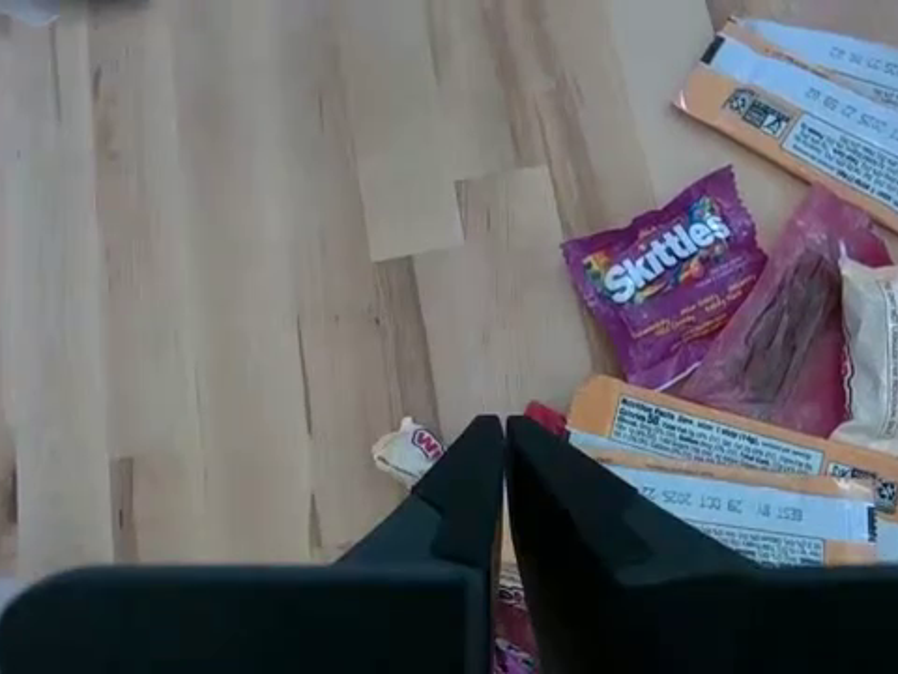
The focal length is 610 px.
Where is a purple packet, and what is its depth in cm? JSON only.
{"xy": [663, 272], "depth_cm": 24.8}
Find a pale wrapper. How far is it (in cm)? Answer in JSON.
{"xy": [874, 287], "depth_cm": 23.2}
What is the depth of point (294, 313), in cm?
27.9
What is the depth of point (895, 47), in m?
0.267
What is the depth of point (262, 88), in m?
0.299
